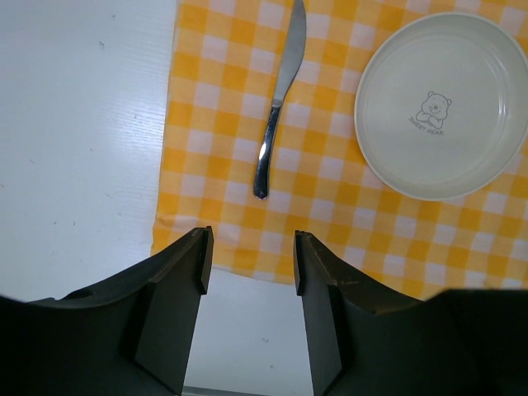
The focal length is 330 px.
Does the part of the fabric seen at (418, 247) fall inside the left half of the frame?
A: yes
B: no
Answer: B
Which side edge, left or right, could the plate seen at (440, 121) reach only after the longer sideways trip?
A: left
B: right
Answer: A
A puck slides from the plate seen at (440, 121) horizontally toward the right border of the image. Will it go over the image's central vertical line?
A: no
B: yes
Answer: A
